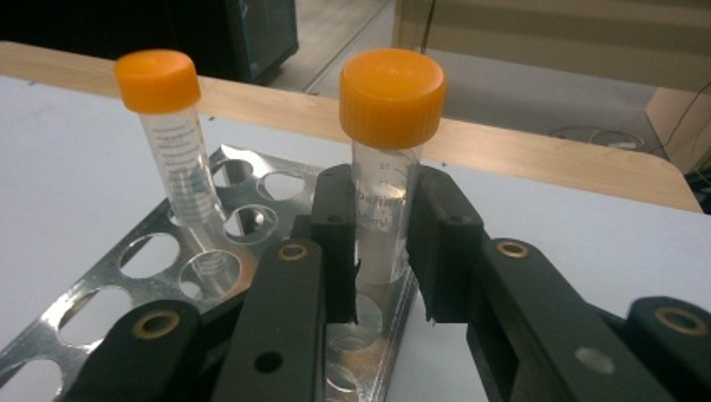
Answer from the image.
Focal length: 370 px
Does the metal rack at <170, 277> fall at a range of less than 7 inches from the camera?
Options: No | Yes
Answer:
Yes
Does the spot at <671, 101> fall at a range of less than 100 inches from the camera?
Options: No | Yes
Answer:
Yes
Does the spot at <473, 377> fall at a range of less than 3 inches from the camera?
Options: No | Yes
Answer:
No
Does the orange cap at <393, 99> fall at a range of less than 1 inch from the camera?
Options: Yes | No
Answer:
No
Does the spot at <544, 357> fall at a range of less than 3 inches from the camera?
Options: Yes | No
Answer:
Yes
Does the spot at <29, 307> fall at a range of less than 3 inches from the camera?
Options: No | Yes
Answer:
No
